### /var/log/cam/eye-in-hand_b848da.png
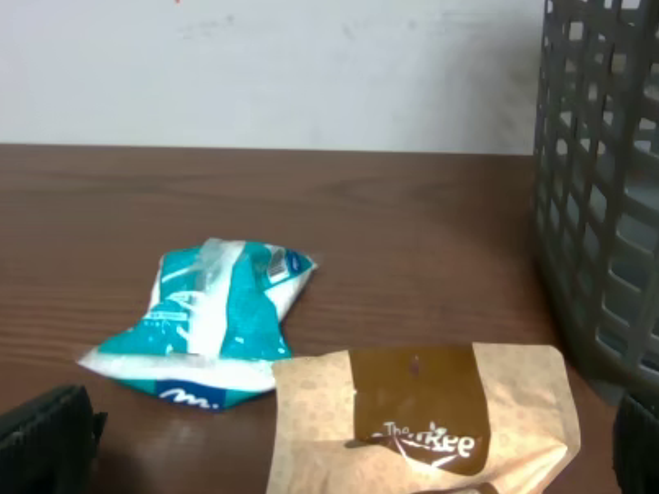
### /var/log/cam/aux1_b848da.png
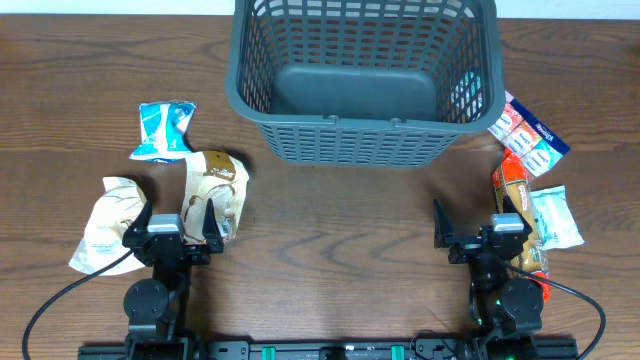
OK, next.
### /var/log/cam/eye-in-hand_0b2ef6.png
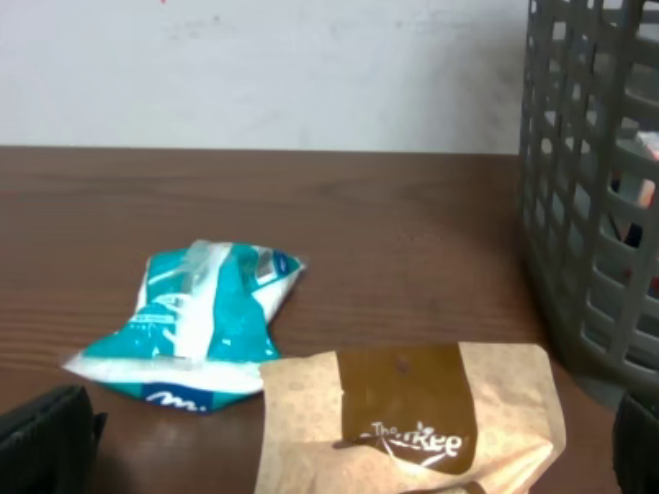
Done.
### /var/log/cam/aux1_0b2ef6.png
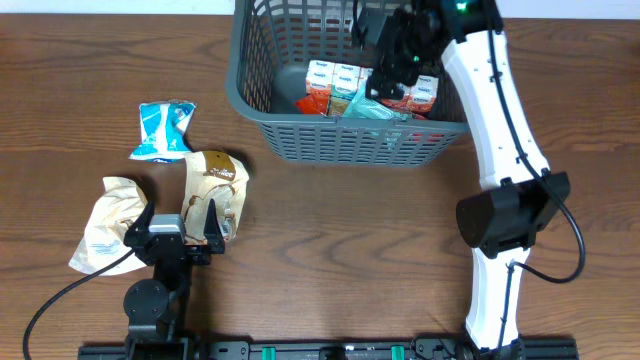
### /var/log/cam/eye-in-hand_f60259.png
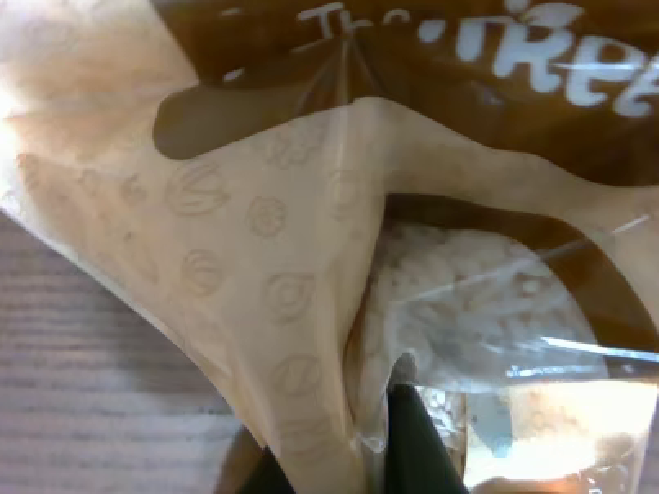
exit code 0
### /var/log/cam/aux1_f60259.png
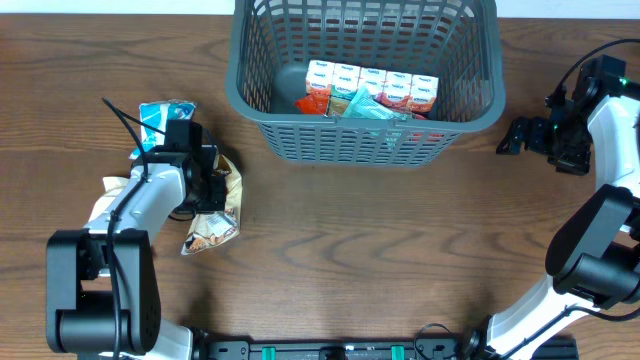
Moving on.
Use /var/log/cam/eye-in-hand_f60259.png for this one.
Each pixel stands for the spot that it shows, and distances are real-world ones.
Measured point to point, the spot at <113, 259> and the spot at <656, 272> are 98mm apart.
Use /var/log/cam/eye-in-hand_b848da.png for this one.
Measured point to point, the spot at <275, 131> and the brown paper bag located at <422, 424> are 432mm apart.
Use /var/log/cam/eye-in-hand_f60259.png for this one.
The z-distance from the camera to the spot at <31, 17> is 79mm.
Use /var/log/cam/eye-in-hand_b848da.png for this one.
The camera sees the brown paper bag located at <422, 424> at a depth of 266mm.
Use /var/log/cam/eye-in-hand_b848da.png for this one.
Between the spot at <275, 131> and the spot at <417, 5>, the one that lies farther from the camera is the spot at <275, 131>.
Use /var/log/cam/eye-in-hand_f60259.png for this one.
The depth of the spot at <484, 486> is 105mm.
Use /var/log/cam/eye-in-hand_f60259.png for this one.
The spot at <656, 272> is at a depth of 100mm.
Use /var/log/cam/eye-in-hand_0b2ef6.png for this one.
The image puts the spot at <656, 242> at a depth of 224mm.
